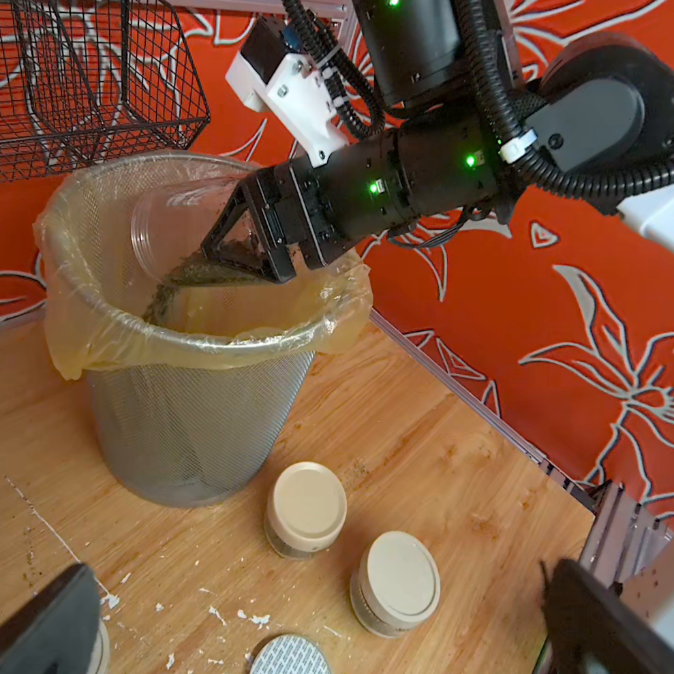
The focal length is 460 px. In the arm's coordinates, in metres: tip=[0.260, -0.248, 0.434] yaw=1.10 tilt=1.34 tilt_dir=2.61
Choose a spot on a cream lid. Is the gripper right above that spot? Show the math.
Cream lid: pixel (307, 498)
Where the gripper would land: below the picture
Offset right in the picture ≈ 0.080 m
Offset up in the picture ≈ 0.213 m
Picture right, in the arm's axes = (cos(yaw), sin(yaw)) = (cos(1.10), sin(1.10)) = (0.454, 0.891)
Picture up, in the arm's axes = (-sin(yaw), cos(yaw)) = (-0.891, 0.454)
Move = offset right * picture right + offset up * picture up = 0.080 * (0.454, 0.891) + 0.213 * (-0.891, 0.454) = (-0.153, 0.168) m
Goal = tip + move = (0.260, -0.248) + (-0.153, 0.168) = (0.107, -0.080) m
Length of the move = sqrt((-0.153)^2 + 0.168^2) = 0.227 m
Lined up (within 0.02 m)? 0.227 >= 0.02, so no
